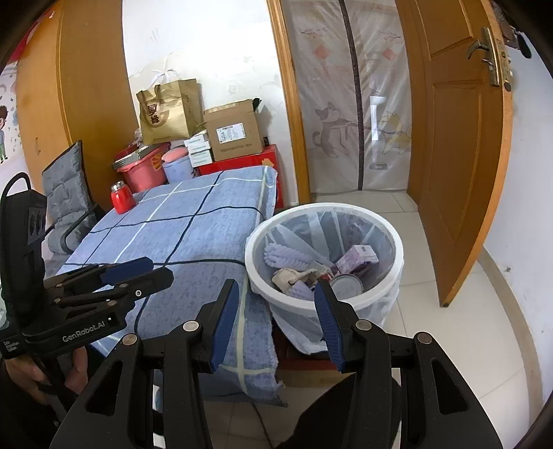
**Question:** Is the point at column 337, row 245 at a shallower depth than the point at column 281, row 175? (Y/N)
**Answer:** Y

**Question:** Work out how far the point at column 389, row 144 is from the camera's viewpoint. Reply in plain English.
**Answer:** About 1.237 m from the camera.

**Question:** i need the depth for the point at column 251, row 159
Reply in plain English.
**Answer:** Maybe 0.980 m.

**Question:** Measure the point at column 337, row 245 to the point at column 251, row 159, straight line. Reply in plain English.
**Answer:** Roughly 0.706 m in a straight line.

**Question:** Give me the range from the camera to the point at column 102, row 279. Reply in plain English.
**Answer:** Around 0.149 m.

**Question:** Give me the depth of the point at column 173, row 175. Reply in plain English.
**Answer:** Approximately 1.016 m.

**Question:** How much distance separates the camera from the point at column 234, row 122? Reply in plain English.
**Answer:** Somewhere near 0.878 m.

